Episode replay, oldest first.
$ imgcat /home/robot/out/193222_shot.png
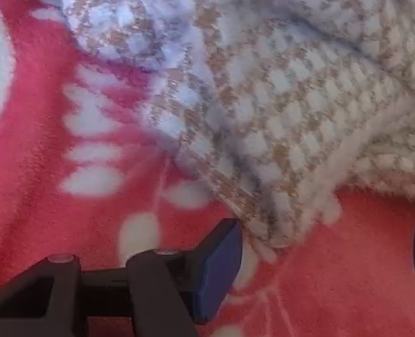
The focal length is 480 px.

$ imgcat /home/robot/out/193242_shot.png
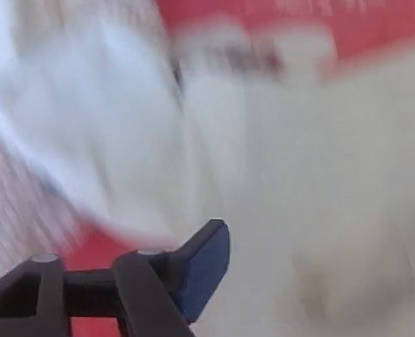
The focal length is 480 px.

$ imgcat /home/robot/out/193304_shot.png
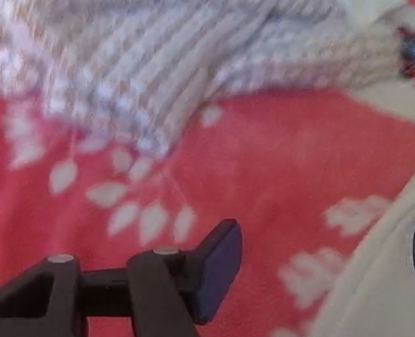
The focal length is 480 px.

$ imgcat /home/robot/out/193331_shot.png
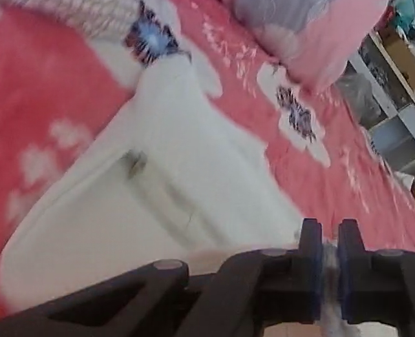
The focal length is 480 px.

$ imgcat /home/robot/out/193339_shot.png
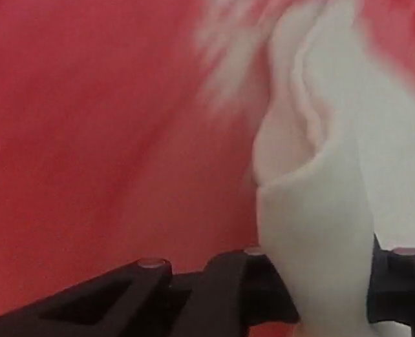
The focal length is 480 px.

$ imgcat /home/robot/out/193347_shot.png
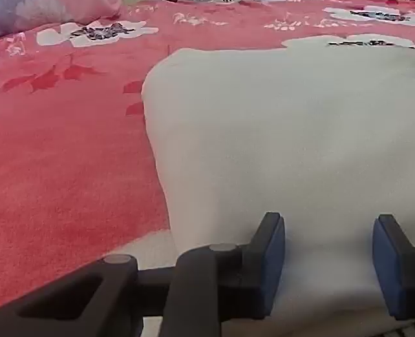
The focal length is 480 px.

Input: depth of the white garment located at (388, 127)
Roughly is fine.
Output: It's roughly 17 centimeters from the lens.
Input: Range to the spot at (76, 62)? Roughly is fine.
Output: Maybe 60 centimeters.
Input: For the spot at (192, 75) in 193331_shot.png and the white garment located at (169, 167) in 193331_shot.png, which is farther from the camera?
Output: The spot at (192, 75) in 193331_shot.png is deeper.
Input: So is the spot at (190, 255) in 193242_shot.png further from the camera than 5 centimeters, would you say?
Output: yes
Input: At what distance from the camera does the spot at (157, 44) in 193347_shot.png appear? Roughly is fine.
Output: Depth: 69 centimeters.
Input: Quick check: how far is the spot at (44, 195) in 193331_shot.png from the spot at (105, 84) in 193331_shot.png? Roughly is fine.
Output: My estimate is 16 centimeters.
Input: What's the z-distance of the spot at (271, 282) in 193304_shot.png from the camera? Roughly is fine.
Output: 20 centimeters from the camera.
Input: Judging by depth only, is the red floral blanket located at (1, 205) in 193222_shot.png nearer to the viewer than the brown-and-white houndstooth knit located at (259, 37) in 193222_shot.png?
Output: yes
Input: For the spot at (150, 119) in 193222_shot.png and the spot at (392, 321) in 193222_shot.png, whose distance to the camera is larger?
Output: The spot at (392, 321) in 193222_shot.png is further.
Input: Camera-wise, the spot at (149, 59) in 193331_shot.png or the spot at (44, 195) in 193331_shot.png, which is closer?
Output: the spot at (44, 195) in 193331_shot.png
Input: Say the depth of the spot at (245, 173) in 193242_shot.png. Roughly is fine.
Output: The spot at (245, 173) in 193242_shot.png sits about 36 centimeters away.
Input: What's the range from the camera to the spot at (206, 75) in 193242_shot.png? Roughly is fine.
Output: The depth is 42 centimeters.
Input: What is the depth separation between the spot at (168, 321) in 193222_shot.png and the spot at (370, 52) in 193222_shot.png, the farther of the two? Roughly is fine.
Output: Roughly 11 centimeters farther from the camera.
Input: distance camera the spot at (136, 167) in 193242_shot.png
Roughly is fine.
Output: About 39 centimeters.
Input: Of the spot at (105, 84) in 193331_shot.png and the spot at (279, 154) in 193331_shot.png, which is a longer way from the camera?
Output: The spot at (279, 154) in 193331_shot.png is the farther one.
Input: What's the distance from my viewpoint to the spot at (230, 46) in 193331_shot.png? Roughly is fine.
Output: Estimated at 76 centimeters.
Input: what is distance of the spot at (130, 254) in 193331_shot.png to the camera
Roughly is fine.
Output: Depth: 31 centimeters.
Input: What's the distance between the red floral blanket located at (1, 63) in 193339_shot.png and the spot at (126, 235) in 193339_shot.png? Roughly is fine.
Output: 8 centimeters
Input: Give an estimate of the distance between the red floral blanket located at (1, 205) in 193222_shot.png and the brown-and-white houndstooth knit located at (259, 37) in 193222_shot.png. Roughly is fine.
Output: It comes to 10 centimeters.
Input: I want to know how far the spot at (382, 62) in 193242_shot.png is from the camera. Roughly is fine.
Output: It's 43 centimeters away.
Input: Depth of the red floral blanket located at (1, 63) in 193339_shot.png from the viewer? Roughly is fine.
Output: Roughly 16 centimeters from the viewpoint.
